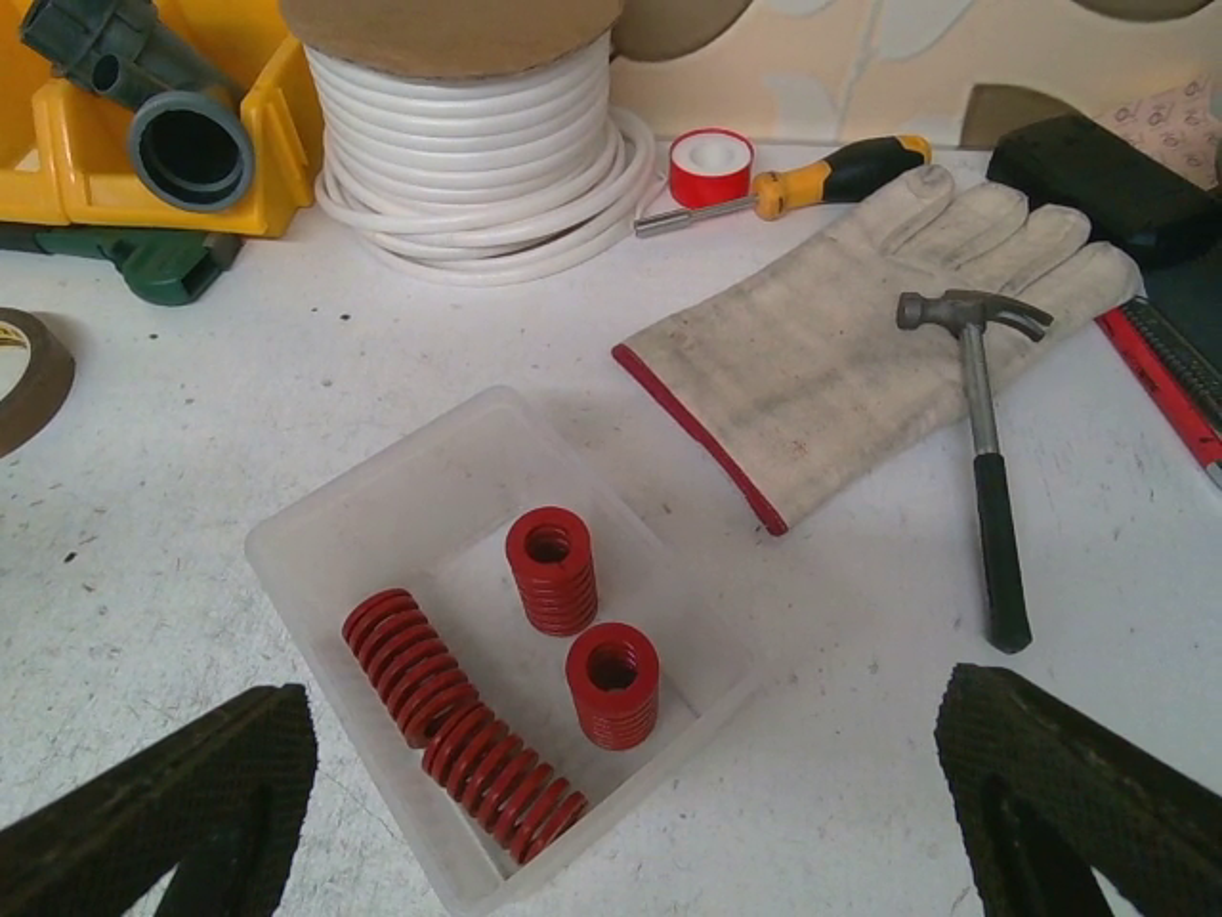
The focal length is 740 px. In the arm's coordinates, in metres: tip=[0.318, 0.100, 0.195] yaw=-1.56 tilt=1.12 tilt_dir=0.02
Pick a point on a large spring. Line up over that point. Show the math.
Large spring: pixel (407, 660)
Spot straight below the gripper: (626, 896)
Offset right in the picture ≈ -0.077 m
Offset up in the picture ≈ 0.068 m
Picture right, in the arm's axes = (cos(yaw), sin(yaw)) = (cos(-1.56), sin(-1.56)) = (0.011, -1.000)
Picture up, in the arm's axes = (-sin(yaw), cos(yaw)) = (1.000, 0.011)
Move = offset right * picture right + offset up * picture up = -0.077 * (0.011, -1.000) + 0.068 * (1.000, 0.011) = (0.067, 0.078) m
Goal = tip + move = (0.318, 0.100) + (0.067, 0.078) = (0.385, 0.178) m
Length of the move = sqrt(0.067^2 + 0.078^2) = 0.103 m
Lined up before the move (within 0.02 m)? 0.103 >= 0.02, so no
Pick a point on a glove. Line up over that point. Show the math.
Glove: pixel (858, 344)
Spot straight below the gripper: (626, 896)
Offset right in the picture ≈ 0.112 m
Offset up in the picture ≈ 0.228 m
Picture right, in the arm's axes = (cos(yaw), sin(yaw)) = (cos(-1.56), sin(-1.56)) = (0.011, -1.000)
Picture up, in the arm's axes = (-sin(yaw), cos(yaw)) = (1.000, 0.011)
Move = offset right * picture right + offset up * picture up = 0.112 * (0.011, -1.000) + 0.228 * (1.000, 0.011) = (0.229, -0.109) m
Goal = tip + move = (0.318, 0.100) + (0.229, -0.109) = (0.547, -0.009) m
Length of the move = sqrt(0.229^2 + (-0.109)^2) = 0.254 m
Lined up before the move (within 0.02 m)? 0.254 >= 0.02, so no
